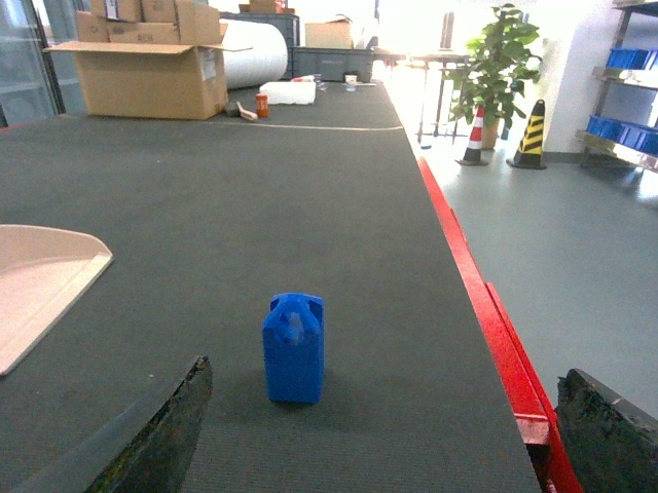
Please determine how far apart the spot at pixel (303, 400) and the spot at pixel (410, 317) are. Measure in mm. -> about 171 mm
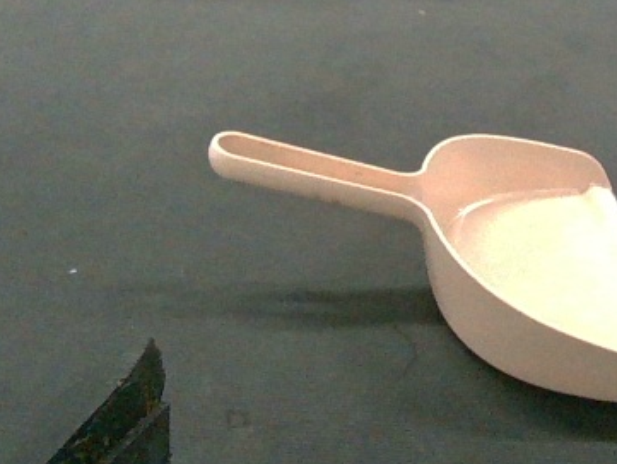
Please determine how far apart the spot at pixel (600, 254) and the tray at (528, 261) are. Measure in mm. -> about 54 mm
